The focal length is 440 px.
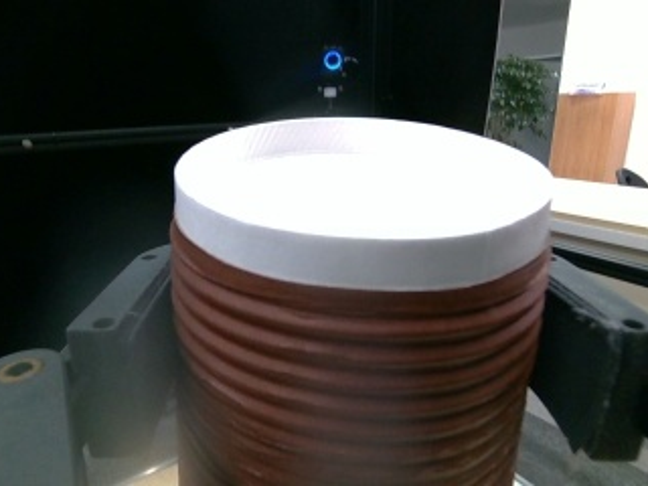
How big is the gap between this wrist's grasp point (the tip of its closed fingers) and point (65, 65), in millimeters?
1154

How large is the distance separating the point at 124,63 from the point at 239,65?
316mm

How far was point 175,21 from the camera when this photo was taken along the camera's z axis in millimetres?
1109

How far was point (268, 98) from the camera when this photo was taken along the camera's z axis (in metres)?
1.325

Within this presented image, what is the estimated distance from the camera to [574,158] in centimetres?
389.8

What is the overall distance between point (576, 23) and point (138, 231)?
438.7cm

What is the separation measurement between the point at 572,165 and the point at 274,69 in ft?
11.460

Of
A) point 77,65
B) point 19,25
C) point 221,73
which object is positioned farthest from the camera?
point 221,73

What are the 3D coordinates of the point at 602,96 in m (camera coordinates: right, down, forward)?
(2.272, -1.203, 3.685)

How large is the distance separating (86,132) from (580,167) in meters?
3.969

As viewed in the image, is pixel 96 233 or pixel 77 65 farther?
pixel 96 233

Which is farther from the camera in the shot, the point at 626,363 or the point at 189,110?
the point at 189,110

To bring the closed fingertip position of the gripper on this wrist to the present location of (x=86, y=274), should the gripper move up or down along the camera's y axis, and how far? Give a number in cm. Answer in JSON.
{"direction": "down", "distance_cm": 7.7}

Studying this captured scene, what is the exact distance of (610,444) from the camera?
0.074m

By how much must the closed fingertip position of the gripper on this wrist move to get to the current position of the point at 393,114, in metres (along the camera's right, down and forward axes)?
(0.225, -0.432, 1.352)

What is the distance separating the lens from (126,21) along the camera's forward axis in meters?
1.044

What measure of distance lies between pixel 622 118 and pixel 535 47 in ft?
4.029

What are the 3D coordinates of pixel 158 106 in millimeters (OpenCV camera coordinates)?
(-440, -364, 1146)

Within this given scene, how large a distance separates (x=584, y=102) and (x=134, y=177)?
3.928 meters

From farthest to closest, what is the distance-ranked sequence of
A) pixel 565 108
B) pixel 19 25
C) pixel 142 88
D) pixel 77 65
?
pixel 565 108 → pixel 142 88 → pixel 77 65 → pixel 19 25

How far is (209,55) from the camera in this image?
3.894 ft

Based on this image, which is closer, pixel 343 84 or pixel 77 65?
pixel 77 65

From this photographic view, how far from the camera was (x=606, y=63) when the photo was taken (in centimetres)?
384.1

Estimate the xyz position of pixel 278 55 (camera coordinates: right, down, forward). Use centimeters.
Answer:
(-13.7, -55.9, 130.2)

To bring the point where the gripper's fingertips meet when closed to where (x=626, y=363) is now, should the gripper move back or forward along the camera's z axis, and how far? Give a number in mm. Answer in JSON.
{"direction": "back", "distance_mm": 43}

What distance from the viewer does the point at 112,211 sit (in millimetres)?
1137

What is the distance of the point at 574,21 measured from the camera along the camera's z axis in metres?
4.013
